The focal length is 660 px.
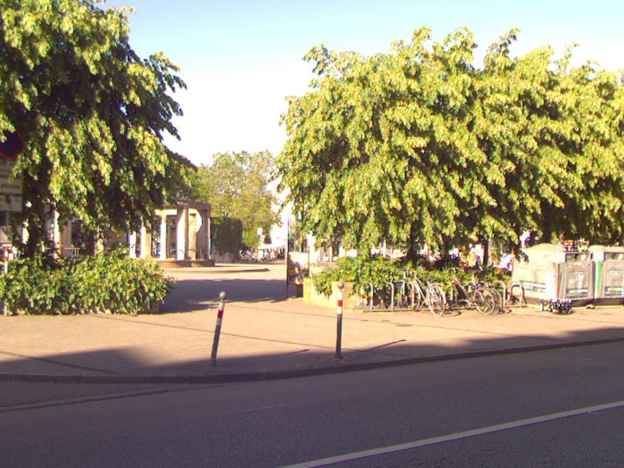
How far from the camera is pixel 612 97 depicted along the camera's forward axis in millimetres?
19957

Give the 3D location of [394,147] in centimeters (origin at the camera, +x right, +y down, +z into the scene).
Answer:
(199, -206, 1649)

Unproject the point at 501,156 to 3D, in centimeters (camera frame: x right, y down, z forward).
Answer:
(475, -189, 1714)

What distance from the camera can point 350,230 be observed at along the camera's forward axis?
16.8 meters

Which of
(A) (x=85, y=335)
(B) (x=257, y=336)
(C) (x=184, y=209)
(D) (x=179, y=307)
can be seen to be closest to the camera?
(A) (x=85, y=335)

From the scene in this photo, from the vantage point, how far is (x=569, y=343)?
11739 mm

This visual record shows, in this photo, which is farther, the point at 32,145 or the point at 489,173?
the point at 489,173

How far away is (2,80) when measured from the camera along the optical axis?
478 inches

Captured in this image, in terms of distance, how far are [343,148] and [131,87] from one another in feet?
17.8

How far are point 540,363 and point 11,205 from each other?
1024 centimetres

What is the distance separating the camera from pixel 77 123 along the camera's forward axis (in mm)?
12936

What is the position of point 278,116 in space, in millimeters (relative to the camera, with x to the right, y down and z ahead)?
(-988, -3196, 18618)

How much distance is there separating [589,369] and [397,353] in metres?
2.52

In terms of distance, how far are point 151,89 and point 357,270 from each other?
639 cm

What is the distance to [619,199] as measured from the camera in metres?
20.1

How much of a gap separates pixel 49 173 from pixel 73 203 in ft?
2.88

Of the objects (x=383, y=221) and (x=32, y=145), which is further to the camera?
(x=383, y=221)

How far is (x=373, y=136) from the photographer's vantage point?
16748mm

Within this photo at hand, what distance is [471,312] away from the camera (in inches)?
603

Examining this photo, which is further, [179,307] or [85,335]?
[179,307]

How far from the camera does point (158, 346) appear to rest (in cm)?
945

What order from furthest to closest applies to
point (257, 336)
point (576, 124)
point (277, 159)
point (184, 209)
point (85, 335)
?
point (184, 209)
point (576, 124)
point (277, 159)
point (257, 336)
point (85, 335)

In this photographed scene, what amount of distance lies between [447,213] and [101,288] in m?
8.23
